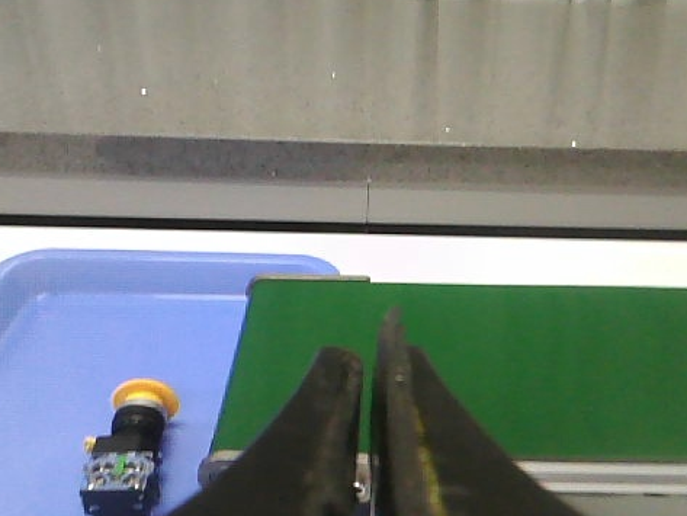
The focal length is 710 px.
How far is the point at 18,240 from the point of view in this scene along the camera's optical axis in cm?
64.3

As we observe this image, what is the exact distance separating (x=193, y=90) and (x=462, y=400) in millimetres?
466

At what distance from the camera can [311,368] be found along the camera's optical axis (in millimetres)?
110

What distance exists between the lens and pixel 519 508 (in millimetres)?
72

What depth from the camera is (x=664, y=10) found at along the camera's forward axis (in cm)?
108.5

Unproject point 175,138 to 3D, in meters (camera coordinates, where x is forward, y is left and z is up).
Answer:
(0.612, 0.144, 0.102)

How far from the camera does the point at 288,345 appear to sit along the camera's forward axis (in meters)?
0.42

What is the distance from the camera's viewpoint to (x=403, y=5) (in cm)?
109.6

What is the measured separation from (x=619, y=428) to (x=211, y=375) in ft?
0.87

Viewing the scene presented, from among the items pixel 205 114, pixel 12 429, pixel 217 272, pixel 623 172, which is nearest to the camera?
pixel 12 429

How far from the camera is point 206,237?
0.65 metres

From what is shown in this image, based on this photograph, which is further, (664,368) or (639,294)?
(639,294)

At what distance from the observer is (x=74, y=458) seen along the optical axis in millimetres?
435

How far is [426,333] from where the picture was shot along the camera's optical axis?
0.43m

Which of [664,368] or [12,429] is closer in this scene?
[664,368]

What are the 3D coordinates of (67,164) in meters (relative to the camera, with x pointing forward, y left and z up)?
(0.631, 0.240, 0.081)

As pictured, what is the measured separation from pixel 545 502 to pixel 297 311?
37.7 centimetres

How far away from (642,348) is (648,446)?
0.08 metres

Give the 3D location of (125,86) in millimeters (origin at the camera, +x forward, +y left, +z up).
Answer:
(726, 220, 173)

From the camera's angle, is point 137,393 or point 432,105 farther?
point 432,105

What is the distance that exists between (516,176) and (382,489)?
1.813 feet

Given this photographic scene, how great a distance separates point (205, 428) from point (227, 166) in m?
0.25

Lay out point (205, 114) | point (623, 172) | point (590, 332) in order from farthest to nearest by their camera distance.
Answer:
1. point (205, 114)
2. point (623, 172)
3. point (590, 332)
